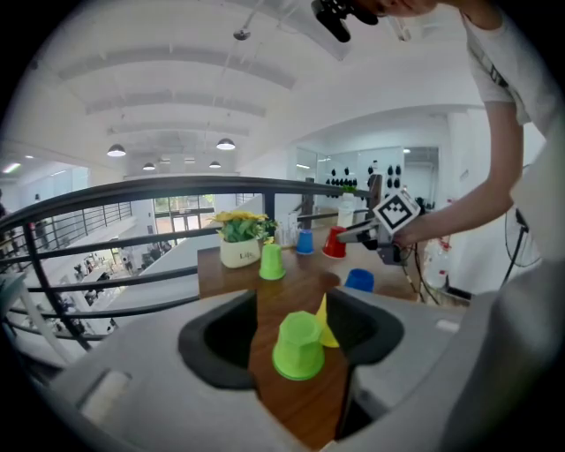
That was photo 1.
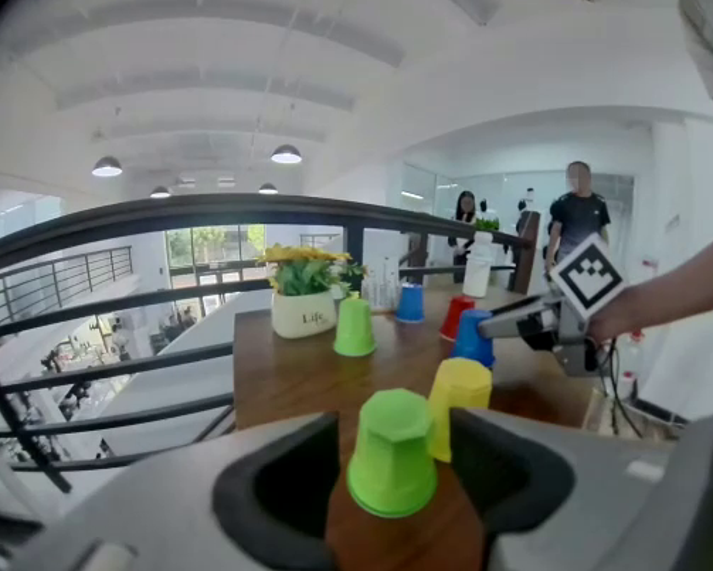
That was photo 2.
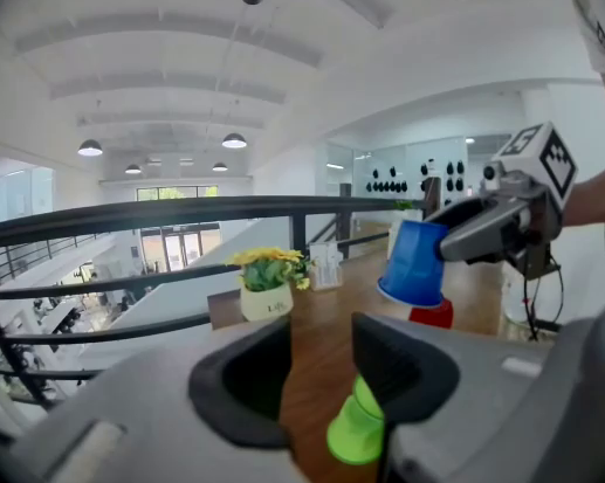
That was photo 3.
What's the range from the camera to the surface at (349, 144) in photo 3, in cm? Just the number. 381
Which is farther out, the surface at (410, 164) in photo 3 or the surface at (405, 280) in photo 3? surface at (410, 164) in photo 3
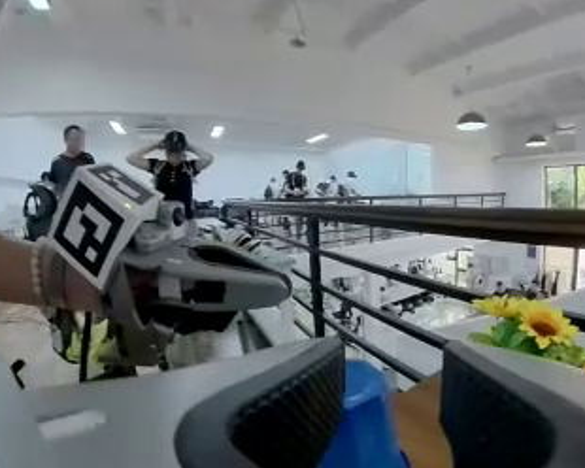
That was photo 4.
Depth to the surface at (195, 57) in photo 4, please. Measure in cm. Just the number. 367
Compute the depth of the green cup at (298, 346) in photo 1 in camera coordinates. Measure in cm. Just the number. 10
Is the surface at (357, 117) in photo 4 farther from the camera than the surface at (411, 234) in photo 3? Yes
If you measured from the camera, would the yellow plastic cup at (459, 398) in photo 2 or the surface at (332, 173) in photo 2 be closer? yellow plastic cup at (459, 398) in photo 2
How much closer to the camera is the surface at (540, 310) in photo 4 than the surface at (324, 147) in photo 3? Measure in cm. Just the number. 303
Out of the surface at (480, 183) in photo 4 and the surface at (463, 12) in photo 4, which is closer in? surface at (463, 12) in photo 4
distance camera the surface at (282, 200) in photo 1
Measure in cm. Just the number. 247
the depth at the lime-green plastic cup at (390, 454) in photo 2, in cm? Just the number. 10
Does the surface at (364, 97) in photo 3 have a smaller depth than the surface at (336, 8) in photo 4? Yes
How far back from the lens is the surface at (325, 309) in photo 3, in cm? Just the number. 44
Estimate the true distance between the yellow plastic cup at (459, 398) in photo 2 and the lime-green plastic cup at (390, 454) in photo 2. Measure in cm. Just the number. 7
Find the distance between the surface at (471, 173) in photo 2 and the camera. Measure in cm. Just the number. 356
